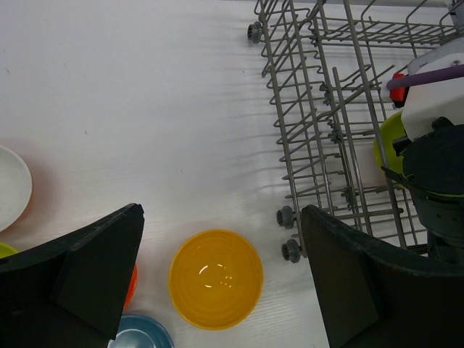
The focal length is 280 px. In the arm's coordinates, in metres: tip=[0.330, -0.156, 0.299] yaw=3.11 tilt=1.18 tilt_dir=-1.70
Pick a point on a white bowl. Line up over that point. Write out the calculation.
White bowl: at (15, 173)
Spot straight below the gripper: (188, 239)
Offset right in the picture: about -0.225 m
Offset up in the picture: about 0.082 m
Picture right, in the arm's axes = (cos(yaw), sin(yaw)) = (cos(3.11), sin(3.11)) = (-1.000, 0.032)
Picture up, in the arm's axes = (-sin(yaw), cos(yaw)) = (-0.032, -1.000)
Move = offset right * picture right + offset up * picture up = -0.225 * (-1.000, 0.032) + 0.082 * (-0.032, -1.000) = (0.222, -0.089) m
New position = tip + move = (0.330, -0.156) + (0.222, -0.089) = (0.552, -0.245) m
Distance to move = sqrt(0.222^2 + (-0.089)^2) = 0.239 m
Lined up already (within 0.02 m)? 0.239 >= 0.02, so no
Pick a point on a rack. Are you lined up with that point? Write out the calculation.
Rack: at (375, 206)
Spot straight below the gripper: (188, 239)
Offset right in the picture: about 0.316 m
Offset up in the picture: about 0.061 m
Picture right, in the arm's axes = (cos(yaw), sin(yaw)) = (cos(3.11), sin(3.11)) = (-1.000, 0.032)
Picture up, in the arm's axes = (-sin(yaw), cos(yaw)) = (-0.032, -1.000)
Move = offset right * picture right + offset up * picture up = 0.316 * (-1.000, 0.032) + 0.061 * (-0.032, -1.000) = (-0.318, -0.051) m
New position = tip + move = (0.330, -0.156) + (-0.318, -0.051) = (0.012, -0.207) m
Distance to move = sqrt((-0.318)^2 + (-0.051)^2) = 0.322 m
Lined up (within 0.02 m)? 0.322 >= 0.02, so no
